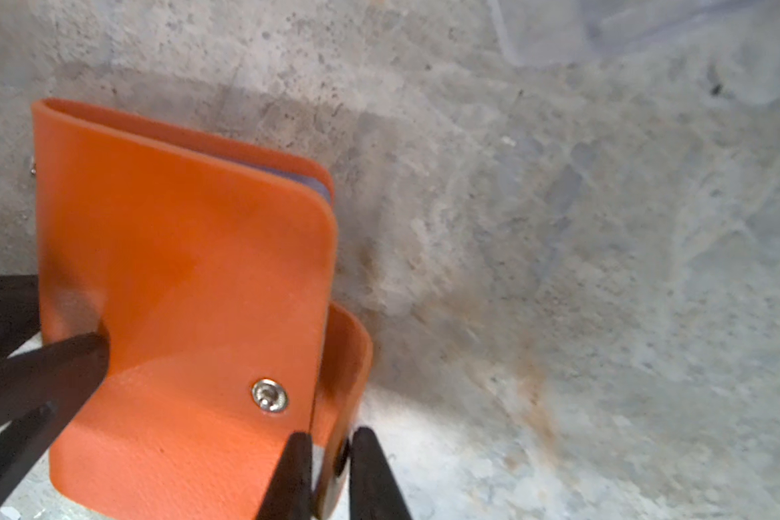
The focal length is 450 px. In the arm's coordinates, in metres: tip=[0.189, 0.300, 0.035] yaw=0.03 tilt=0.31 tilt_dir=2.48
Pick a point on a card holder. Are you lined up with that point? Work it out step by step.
Card holder: at (183, 267)
Going straight down, the gripper lands at: (330, 418)
Gap right in the image ≈ -0.031 m
Gap up in the image ≈ 0.035 m
Image right, in the arm's axes = (cos(yaw), sin(yaw)) = (cos(0.03), sin(0.03)) = (1.000, 0.030)
Image up, in the arm's axes = (-sin(yaw), cos(yaw)) = (-0.030, 1.000)
Move = gap right · image right + gap up · image up = -0.031 · (1.000, 0.030) + 0.035 · (-0.030, 1.000) = (-0.032, 0.034) m
Goal = tip + move = (0.189, 0.300) + (-0.032, 0.034) = (0.157, 0.334) m
Length of the move = √((-0.032)² + 0.034²) = 0.047 m
Lined up (within 0.02 m)? 0.047 ≥ 0.02, so no
